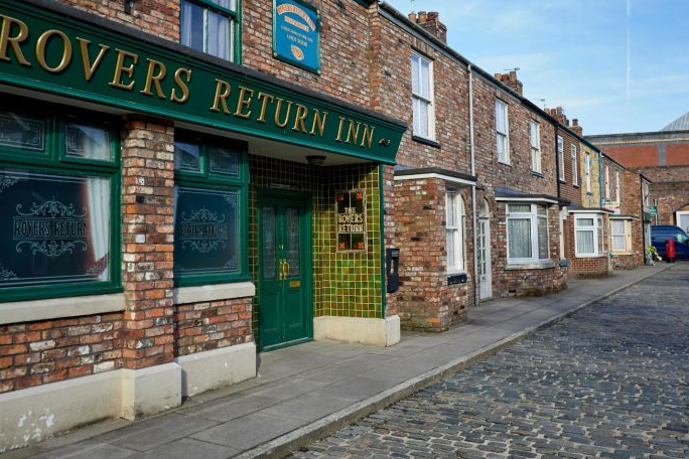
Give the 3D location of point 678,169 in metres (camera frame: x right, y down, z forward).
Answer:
(27.15, -4.93, 48.80)

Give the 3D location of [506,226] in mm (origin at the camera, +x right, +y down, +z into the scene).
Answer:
(4838, -91, 17842)

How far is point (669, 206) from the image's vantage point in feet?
154

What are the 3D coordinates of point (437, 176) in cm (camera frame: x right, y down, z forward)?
(180, -103, 1142)

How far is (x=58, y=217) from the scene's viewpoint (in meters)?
5.54

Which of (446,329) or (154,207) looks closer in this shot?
(154,207)

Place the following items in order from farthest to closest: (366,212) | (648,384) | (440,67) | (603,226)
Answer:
(603,226) > (440,67) > (366,212) > (648,384)

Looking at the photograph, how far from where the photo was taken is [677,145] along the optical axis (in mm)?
53938

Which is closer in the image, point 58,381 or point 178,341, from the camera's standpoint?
point 58,381

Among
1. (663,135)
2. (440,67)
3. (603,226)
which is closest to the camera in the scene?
(440,67)

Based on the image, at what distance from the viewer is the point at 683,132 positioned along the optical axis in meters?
53.7

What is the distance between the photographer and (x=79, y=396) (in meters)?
5.51

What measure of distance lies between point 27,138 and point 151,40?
1.50 m

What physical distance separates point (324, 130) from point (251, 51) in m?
1.59

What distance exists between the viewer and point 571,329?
40.7ft

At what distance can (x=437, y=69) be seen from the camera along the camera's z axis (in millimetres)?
13827

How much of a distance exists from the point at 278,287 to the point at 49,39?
5.52m

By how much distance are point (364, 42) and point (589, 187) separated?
22.0 metres

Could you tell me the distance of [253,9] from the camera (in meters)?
8.00

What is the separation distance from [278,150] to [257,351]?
3.13 m

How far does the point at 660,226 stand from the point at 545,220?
29.4 m

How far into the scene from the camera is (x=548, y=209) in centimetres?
1924
